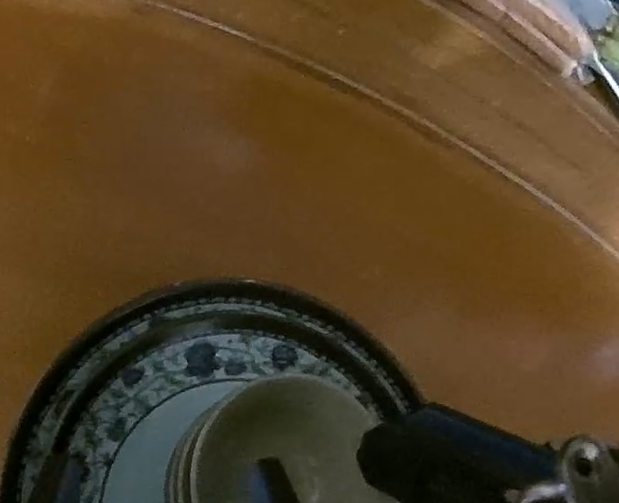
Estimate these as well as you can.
### depth from camera for the stacked pale-green ceramic bowls at (230, 465)
13.4 centimeters.

### depth from camera for the spot at pixel (270, 299)
21.2 centimeters.

### depth from camera for the spot at pixel (368, 150)
33.1 centimeters.

